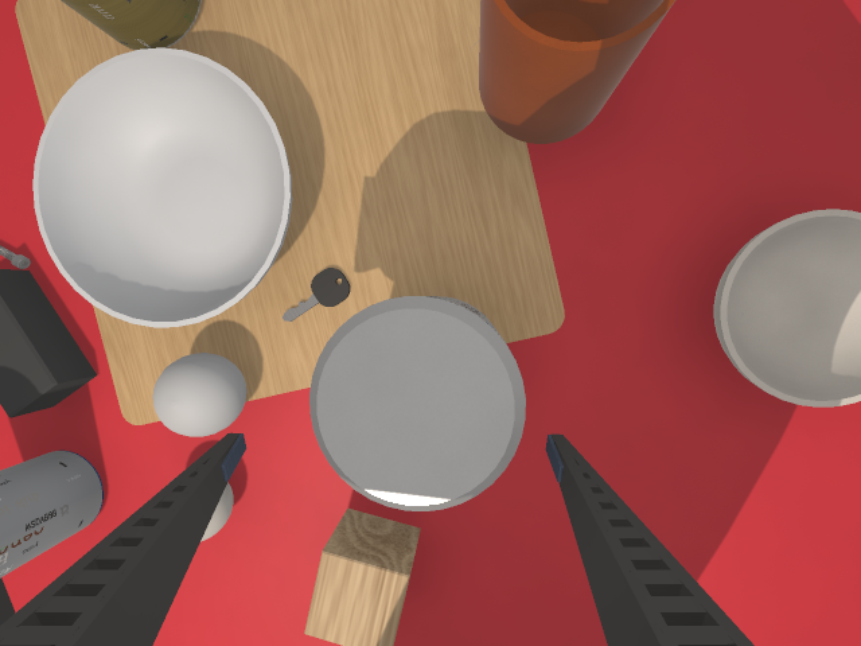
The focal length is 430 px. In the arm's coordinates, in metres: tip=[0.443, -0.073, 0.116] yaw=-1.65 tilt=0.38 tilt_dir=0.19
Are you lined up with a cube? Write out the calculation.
Cube: at (362, 580)
Spot straight below the gripper: (426, 384)
Error right in the image ~ -0.027 m
Error up in the image ~ -0.090 m
Image right, in the arm's axes = (cos(yaw), sin(yaw)) = (cos(-1.65), sin(-1.65)) = (-0.079, -0.997)
Image up, in the arm's axes = (-sin(yaw), cos(yaw)) = (0.997, -0.079)
Move = error right * image right + error up * image up = -0.027 * (-0.079, -0.997) + (-0.090) * (0.997, -0.079) = (-0.088, 0.034) m
Target = tip + move = (0.443, -0.073) + (-0.088, 0.034) = (0.355, -0.039) m
Distance to move = sqrt((-0.088)**2 + 0.034**2) = 0.094 m
Lined up (within 0.02 m)? 0.094 >= 0.02, so no
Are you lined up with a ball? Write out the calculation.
Ball: at (199, 395)
Spot straight below the gripper: (426, 384)
Error right in the image ~ -0.112 m
Error up in the image ~ 0.000 m
Image right, in the arm's axes = (cos(yaw), sin(yaw)) = (cos(-1.65), sin(-1.65)) = (-0.079, -0.997)
Image up, in the arm's axes = (-sin(yaw), cos(yaw)) = (0.997, -0.079)
Move = error right * image right + error up * image up = -0.112 * (-0.079, -0.997) + 0.000 * (0.997, -0.079) = (0.009, 0.112) m
Target = tip + move = (0.443, -0.073) + (0.009, 0.112) = (0.452, 0.039) m
Distance to move = sqrt(0.009**2 + 0.112**2) = 0.112 m
Lined up (within 0.02 m)? 0.112 >= 0.02, so no
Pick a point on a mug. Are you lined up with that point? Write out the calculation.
Mug: at (556, 73)
Spot straight below the gripper: (426, 384)
Error right in the image ~ 0.056 m
Error up in the image ~ 0.136 m
Image right, in the arm's axes = (cos(yaw), sin(yaw)) = (cos(-1.65), sin(-1.65)) = (-0.079, -0.997)
Image up, in the arm's axes = (-sin(yaw), cos(yaw)) = (0.997, -0.079)
Move = error right * image right + error up * image up = 0.056 * (-0.079, -0.997) + 0.136 * (0.997, -0.079) = (0.131, -0.067) m
Target = tip + move = (0.443, -0.073) + (0.131, -0.067) = (0.574, -0.140) m
Distance to move = sqrt(0.131**2 + (-0.067)**2) = 0.147 m
Lined up (within 0.02 m)? 0.147 >= 0.02, so no
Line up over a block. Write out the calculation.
Block: at (35, 349)
Spot straight below the gripper: (426, 384)
Error right in the image ~ -0.221 m
Error up in the image ~ 0.020 m
Image right, in the arm's axes = (cos(yaw), sin(yaw)) = (cos(-1.65), sin(-1.65)) = (-0.079, -0.997)
Image up, in the arm's axes = (-sin(yaw), cos(yaw)) = (0.997, -0.079)
Move = error right * image right + error up * image up = -0.221 * (-0.079, -0.997) + 0.020 * (0.997, -0.079) = (0.037, 0.219) m
Target = tip + move = (0.443, -0.073) + (0.037, 0.219) = (0.480, 0.146) m
Distance to move = sqrt(0.037**2 + 0.219**2) = 0.222 m
Lined up before the move (within 0.02 m)? 0.222 >= 0.02, so no
